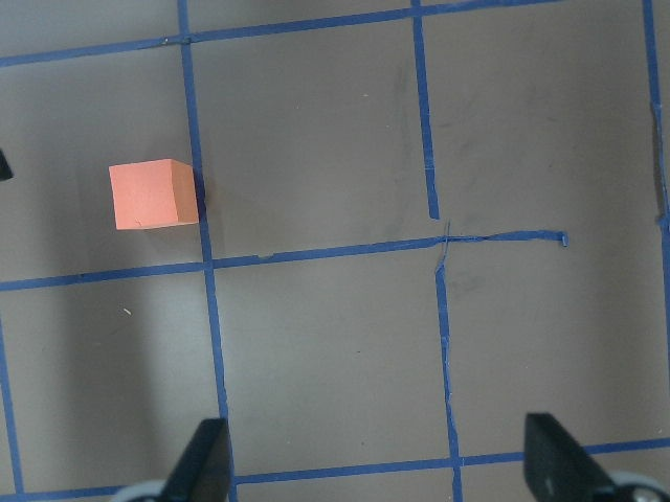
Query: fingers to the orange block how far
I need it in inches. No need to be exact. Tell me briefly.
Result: Distance from the claw tips to the orange block is estimated at 14 inches.
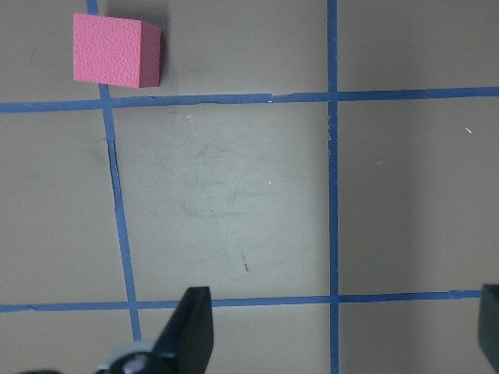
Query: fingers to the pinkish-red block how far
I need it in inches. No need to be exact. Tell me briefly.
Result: Distance from the claw tips to the pinkish-red block is estimated at 14 inches.
